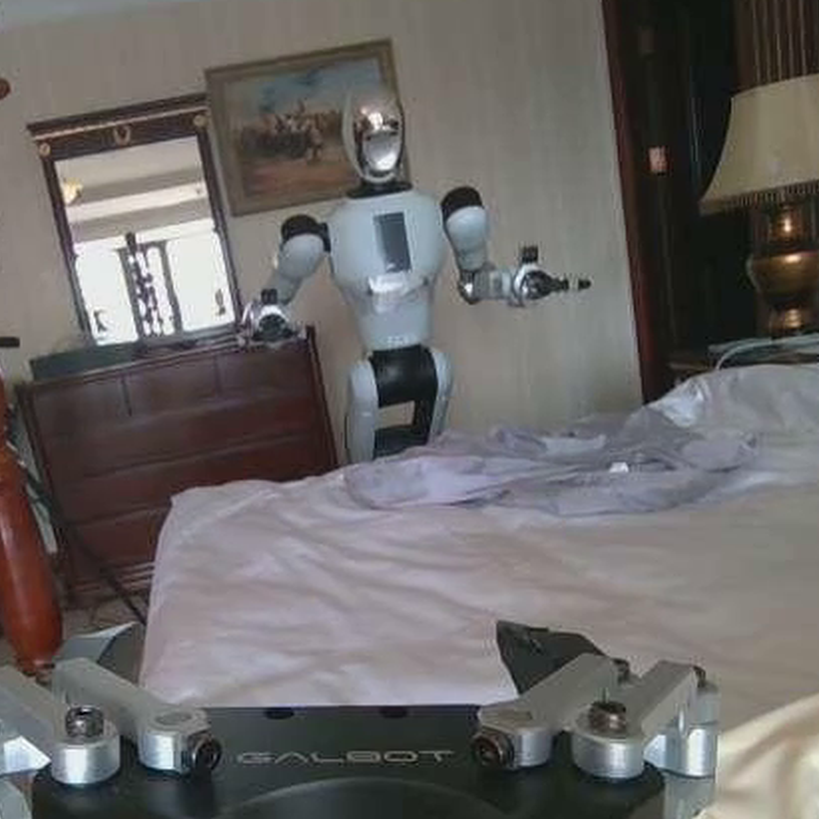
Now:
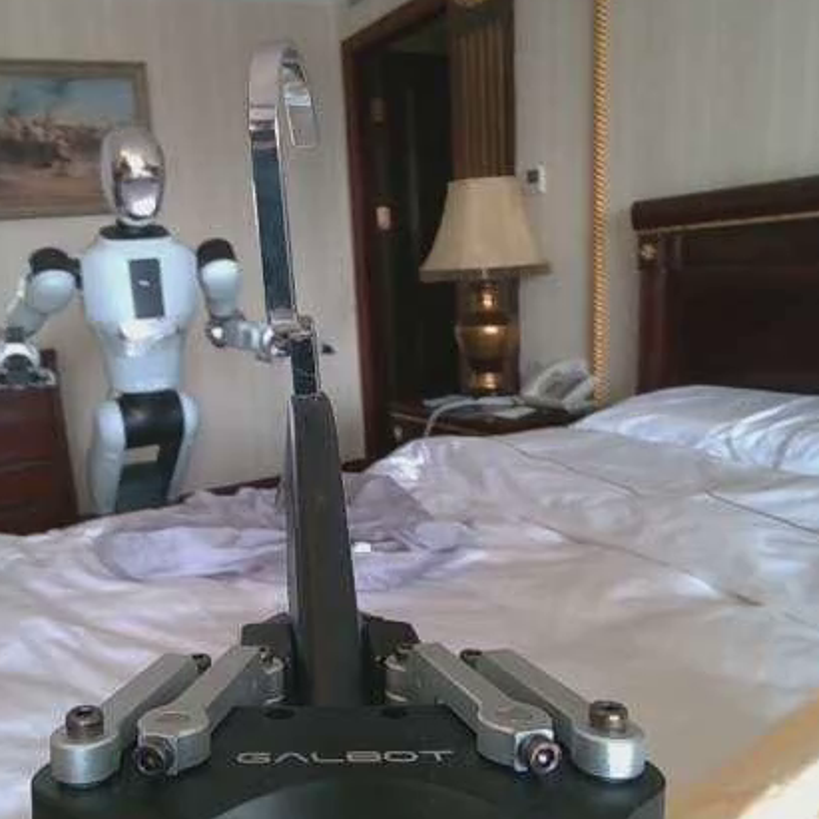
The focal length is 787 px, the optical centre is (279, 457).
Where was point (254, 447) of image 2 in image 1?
[517, 413]
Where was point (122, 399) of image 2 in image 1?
[374, 357]
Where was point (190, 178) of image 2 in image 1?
[440, 147]
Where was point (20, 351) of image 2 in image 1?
[275, 312]
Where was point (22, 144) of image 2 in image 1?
[278, 137]
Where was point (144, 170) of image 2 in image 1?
[384, 125]
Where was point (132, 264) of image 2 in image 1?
[377, 219]
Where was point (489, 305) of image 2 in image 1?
[789, 231]
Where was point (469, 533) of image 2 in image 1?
[751, 452]
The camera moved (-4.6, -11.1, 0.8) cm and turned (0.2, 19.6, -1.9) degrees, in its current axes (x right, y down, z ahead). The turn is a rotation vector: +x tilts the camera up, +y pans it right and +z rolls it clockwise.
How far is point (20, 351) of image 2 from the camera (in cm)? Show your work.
Same point in image 1: (275, 312)
Lens distortion: small
Without the rotation = (275, 312) rotated by (-0.2, -19.6, 1.9) degrees = (0, 301)
Parallax in y = 301 − 351 = -50 px
Pixels from centre = 301 − 457 = -156 px
Depth = (focal length × move down − pixels from centre × move ahead) / parallax = (787 × (-11.1) − (-156) × 0.8) / (-50) = (-8735.7 − (-124.8)) / (-50) = -8610.9 / (-50) = 172.2 cm
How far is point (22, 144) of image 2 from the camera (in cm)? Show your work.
Same point in image 1: (278, 137)
Lens distortion: small
Without the rotation = (278, 137) rotated by (-0.2, -19.6, 1.9) degrees = (10, 117)
Parallax in y = 117 − 144 = -27 px
Pixels from centre = 117 − 457 = -340 px
Depth = (focal length × move down − pixels from centre × move ahead) / parallax = (787 × (-11.1) − (-340) × 0.8) / (-27) = (-8735.7 − (-272)) / (-27) = -8463.7 / (-27) = 313.5 cm
